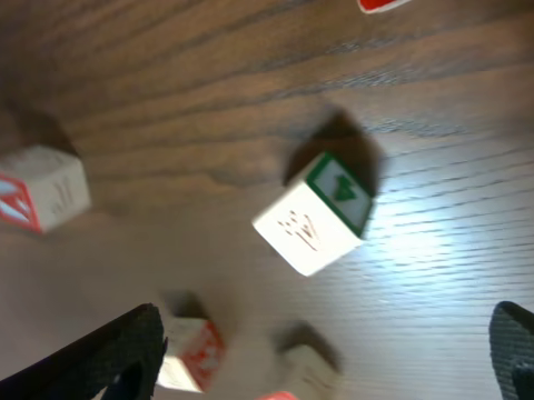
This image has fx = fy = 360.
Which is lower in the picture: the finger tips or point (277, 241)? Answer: the finger tips
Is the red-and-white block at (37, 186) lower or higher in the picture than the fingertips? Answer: higher
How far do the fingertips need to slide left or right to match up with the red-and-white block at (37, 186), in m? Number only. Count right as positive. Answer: -0.137
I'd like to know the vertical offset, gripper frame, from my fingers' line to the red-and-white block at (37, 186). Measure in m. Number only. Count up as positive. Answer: 0.005
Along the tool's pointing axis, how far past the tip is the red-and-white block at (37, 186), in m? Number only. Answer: 0.086
